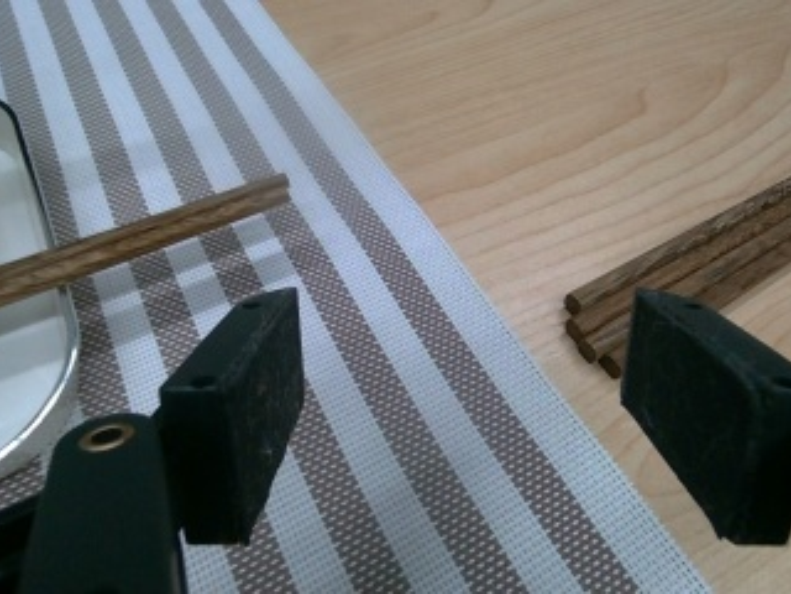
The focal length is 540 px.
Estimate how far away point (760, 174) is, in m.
0.205
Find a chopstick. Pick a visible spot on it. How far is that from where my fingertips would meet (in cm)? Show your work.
Where the fingertips would meet: pixel (456, 333), depth: about 11.4 cm
Chopstick: pixel (725, 256), depth: about 17.4 cm
Ahead = object depth - fingertip depth = 17.4 - 11.4 = 6.0 cm
Right of the fingertips: about 9.3 cm
Down from the fingertips: about -2.1 cm
Total distance = sqrt(ahead^2 + right^2 + down^2) = sqrt(6.0^2 + 9.3^2 + (-2.1)^2) = 11.3 cm
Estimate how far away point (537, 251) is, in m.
0.179
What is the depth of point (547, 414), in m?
0.146
